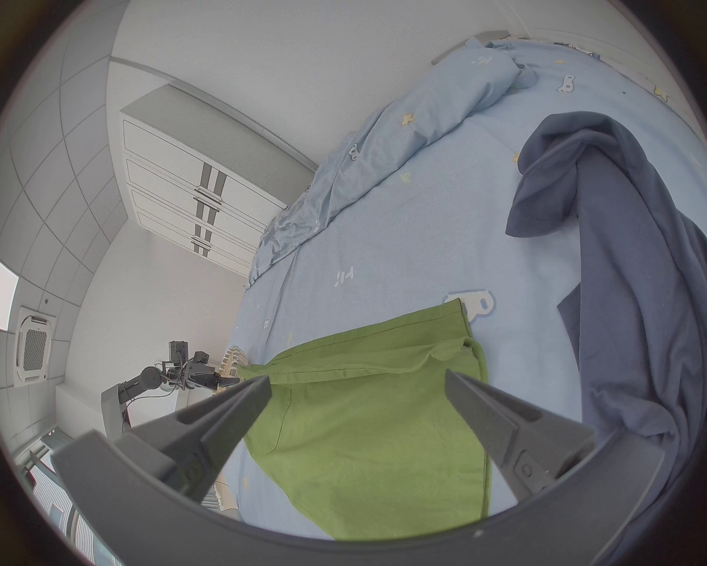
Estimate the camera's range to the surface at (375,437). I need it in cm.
15.5 cm
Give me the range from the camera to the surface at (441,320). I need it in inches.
7.2 in
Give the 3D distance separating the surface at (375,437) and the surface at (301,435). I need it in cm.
13.1 cm
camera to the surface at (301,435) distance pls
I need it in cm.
22.1 cm
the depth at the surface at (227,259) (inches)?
80.2 in
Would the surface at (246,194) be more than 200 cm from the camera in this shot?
no
